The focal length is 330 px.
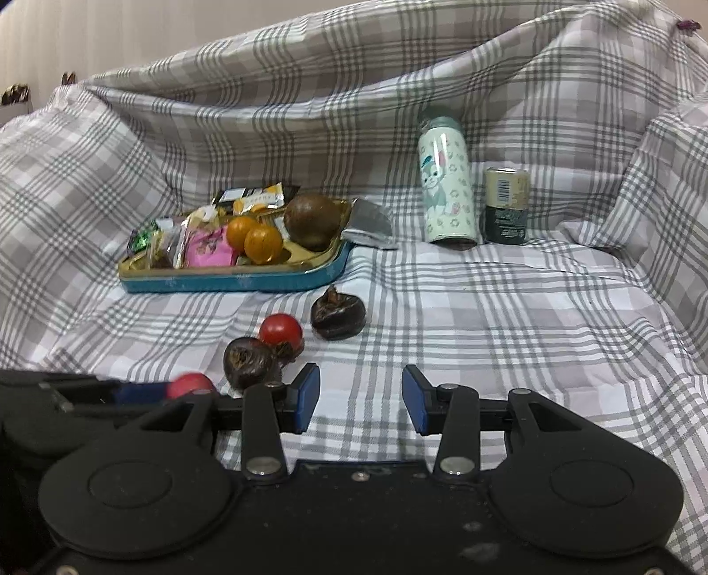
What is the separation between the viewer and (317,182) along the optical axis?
0.493 meters

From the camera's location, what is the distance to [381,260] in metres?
0.356

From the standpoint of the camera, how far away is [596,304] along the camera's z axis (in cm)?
26.4

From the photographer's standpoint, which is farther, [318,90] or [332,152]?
[332,152]

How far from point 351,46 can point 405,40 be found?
2.87 inches

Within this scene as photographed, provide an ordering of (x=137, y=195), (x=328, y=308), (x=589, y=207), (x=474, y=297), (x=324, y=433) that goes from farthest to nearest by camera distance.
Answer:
(x=137, y=195) → (x=589, y=207) → (x=474, y=297) → (x=328, y=308) → (x=324, y=433)

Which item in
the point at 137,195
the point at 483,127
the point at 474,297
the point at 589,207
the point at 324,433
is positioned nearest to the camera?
the point at 324,433

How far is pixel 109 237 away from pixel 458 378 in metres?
0.497

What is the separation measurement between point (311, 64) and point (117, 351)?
43.6 centimetres

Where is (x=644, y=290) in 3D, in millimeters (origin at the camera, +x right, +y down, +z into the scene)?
(309, -2, 265)

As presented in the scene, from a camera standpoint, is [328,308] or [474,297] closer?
[328,308]

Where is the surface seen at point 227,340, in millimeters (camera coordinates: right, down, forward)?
(-114, 41, 262)

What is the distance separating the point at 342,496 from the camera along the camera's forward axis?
0.050 m

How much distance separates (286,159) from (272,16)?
0.787ft

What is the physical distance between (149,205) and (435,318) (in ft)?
1.579

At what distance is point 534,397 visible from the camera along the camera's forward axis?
8.4 centimetres

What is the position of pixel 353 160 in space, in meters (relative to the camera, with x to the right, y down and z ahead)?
(-0.014, -0.198, 0.471)

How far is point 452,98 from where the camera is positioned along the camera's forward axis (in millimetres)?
373

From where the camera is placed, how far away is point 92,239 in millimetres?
356

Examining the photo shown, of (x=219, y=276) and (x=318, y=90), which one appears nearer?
(x=219, y=276)

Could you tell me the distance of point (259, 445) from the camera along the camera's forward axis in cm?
6.3

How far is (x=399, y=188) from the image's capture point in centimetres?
47.1

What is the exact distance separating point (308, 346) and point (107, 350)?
21.6 cm
